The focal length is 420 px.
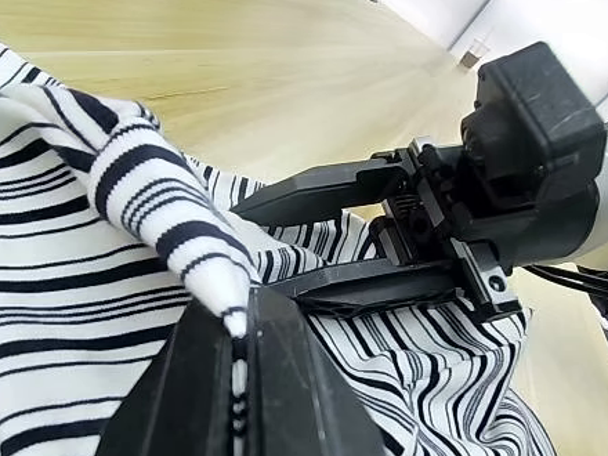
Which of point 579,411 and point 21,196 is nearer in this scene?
point 21,196

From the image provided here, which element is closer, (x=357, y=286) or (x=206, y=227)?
(x=206, y=227)

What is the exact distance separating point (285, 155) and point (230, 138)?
0.143 feet

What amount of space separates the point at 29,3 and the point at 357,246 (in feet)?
0.742

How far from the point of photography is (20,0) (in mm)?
231

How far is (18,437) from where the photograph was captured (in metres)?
0.083

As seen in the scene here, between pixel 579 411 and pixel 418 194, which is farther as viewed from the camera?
pixel 579 411

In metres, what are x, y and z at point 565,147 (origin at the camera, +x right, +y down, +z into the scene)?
(0.068, -0.021, 0.123)

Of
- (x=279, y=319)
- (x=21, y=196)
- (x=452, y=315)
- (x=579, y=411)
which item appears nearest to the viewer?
(x=279, y=319)

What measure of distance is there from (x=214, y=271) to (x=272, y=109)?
27.4 centimetres

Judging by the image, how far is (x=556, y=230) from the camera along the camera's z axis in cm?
18.1

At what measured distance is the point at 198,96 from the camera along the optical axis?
27.3cm

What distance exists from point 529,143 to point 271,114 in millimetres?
223

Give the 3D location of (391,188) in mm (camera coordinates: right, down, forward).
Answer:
(37, -16, 190)

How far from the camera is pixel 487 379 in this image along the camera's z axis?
188 mm

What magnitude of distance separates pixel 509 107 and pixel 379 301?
72 millimetres

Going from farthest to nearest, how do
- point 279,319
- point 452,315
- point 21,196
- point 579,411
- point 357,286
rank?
point 579,411, point 452,315, point 357,286, point 21,196, point 279,319

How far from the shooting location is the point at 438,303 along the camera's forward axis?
18.0 centimetres

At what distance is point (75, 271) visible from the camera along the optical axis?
4.47 inches

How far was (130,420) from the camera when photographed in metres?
0.056

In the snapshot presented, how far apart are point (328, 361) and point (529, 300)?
1.079 feet

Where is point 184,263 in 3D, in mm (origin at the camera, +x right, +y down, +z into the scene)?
(-23, 7, 79)

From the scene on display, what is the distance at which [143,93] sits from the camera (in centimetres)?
23.5
